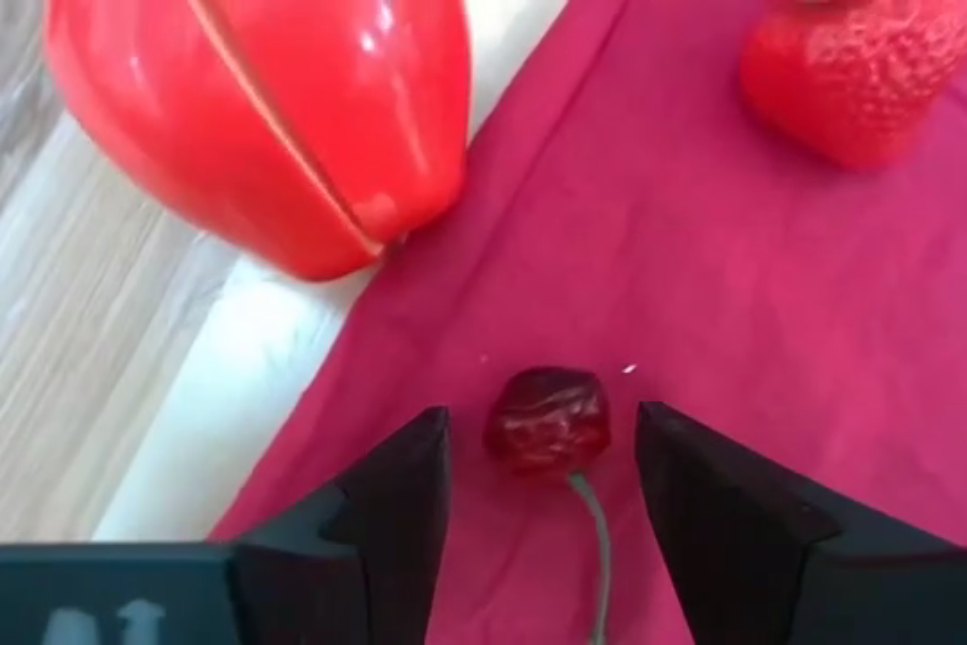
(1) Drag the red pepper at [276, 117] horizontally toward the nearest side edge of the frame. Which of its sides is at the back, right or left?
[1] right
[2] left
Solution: [1]
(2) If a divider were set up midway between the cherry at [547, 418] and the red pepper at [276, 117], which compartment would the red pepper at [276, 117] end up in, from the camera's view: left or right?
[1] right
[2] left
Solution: [2]
